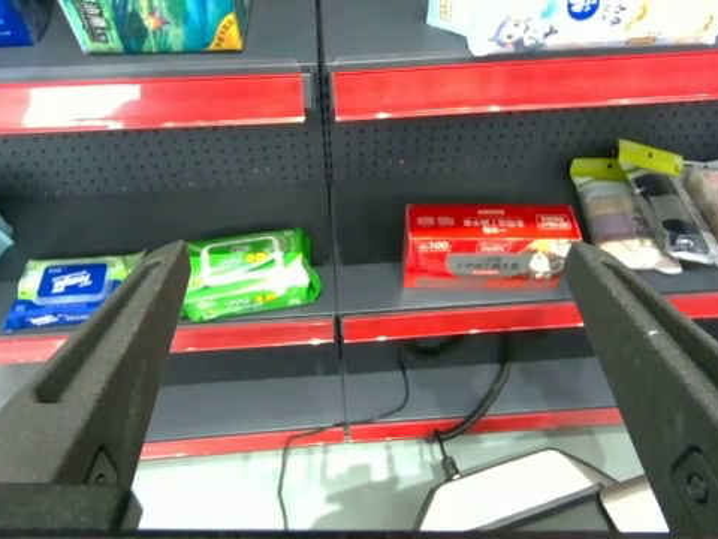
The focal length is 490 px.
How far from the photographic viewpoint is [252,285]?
0.601 metres

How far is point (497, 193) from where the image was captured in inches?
30.27

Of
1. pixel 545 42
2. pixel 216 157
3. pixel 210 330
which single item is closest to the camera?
pixel 545 42

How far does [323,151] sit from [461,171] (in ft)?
0.745

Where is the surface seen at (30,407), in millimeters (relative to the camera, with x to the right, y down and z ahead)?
(-51, 21, 73)

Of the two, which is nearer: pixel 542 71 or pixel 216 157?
pixel 542 71

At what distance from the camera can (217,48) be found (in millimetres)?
368

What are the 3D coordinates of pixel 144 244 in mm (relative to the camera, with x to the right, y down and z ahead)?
(-318, -37, 707)

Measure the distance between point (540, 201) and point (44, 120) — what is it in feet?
2.159

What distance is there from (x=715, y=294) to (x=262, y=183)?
68.3cm

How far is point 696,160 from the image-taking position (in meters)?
0.827

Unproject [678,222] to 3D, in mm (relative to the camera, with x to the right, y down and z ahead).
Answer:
(437, -65, 674)

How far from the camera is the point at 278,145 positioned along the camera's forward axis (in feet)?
2.418

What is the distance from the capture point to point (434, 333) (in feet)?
2.153

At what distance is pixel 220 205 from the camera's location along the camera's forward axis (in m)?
0.751

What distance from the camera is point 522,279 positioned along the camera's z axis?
65.0 centimetres

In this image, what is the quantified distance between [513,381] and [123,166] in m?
0.780

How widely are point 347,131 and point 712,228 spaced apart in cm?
54.8

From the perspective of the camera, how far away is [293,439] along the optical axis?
88.1 cm

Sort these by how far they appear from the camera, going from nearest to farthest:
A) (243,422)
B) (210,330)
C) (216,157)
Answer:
(210,330) < (216,157) < (243,422)

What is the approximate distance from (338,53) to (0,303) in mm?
588

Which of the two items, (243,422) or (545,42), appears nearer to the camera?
(545,42)

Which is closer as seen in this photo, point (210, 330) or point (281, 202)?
point (210, 330)
